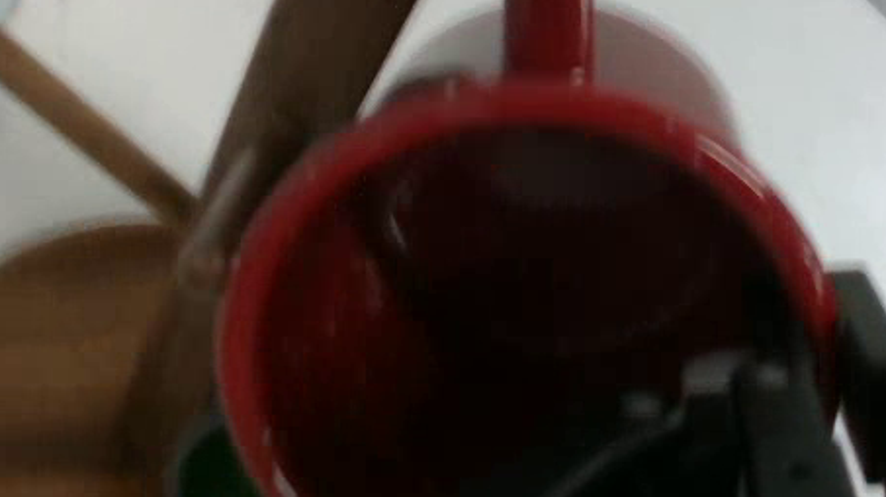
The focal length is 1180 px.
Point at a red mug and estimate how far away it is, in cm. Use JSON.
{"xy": [513, 253], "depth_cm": 24.0}
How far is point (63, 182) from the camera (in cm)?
41.4
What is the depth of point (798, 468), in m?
0.120
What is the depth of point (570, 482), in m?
0.127
